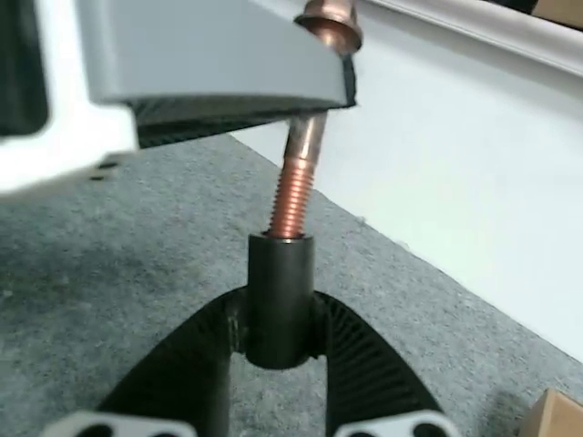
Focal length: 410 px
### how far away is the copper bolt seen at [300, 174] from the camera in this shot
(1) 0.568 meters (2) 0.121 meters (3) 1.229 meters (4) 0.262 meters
(2)

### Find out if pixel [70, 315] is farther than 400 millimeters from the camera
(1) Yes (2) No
(2)

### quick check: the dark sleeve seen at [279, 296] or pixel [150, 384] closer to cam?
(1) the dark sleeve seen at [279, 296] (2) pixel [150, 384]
(2)

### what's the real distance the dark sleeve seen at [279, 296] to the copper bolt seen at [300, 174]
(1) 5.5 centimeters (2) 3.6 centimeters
(2)

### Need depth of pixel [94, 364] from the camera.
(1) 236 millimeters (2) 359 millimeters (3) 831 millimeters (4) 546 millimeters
(1)

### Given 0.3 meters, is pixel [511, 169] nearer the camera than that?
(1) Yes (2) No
(2)

